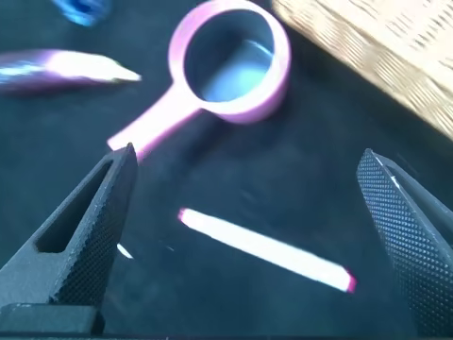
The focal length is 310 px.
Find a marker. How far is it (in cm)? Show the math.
Location: (265, 247)
Opposite edges: (179, 212), (355, 284)
Apparent size = √((355 − 179)² + (284 − 212)²) = 190 px
Real size ≈ 16.5 cm
Depth = focal length × real size ÷ apparent size = 310 × 16.5 ÷ 190 = 26.9 cm
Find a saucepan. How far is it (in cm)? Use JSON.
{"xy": [231, 65], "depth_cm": 29.0}
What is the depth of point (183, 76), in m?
0.246
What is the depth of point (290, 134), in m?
0.273
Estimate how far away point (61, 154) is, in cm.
32.8
